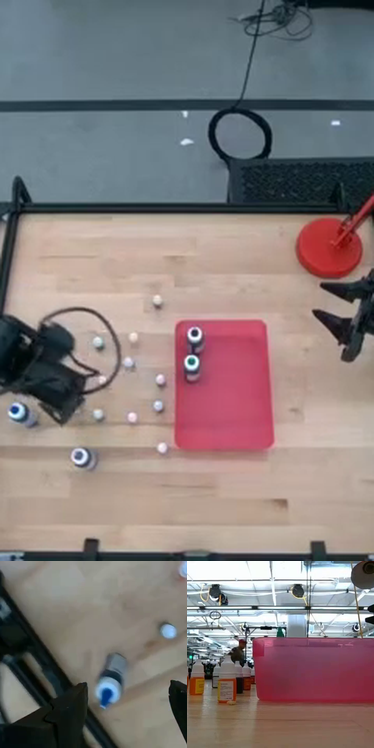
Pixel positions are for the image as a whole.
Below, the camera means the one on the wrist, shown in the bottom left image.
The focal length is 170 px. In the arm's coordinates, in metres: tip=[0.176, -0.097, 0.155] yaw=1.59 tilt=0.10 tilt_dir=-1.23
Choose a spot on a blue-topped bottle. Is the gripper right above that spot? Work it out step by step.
Blue-topped bottle: at (110, 680)
Going straight down, the gripper lands at: (128, 628)
Offset right in the image ≈ -0.021 m
Offset up in the image ≈ -0.049 m
Image right, in the arm's axes = (cos(yaw), sin(yaw)) = (cos(1.59), sin(1.59)) = (-0.019, 1.000)
Image up, in the arm's axes = (-sin(yaw), cos(yaw)) = (-1.000, -0.019)
Move = offset right × image right + offset up × image up = -0.021 × (-0.019, 1.000) + (-0.049) × (-1.000, -0.019) = (0.049, -0.020) m
Goal = tip + move = (0.176, -0.097) + (0.049, -0.020) = (0.225, -0.117) m
Distance to move = √(0.049² + (-0.020)²) = 0.053 m
Lined up (within 0.02 m)? 0.053 ≥ 0.02, so no
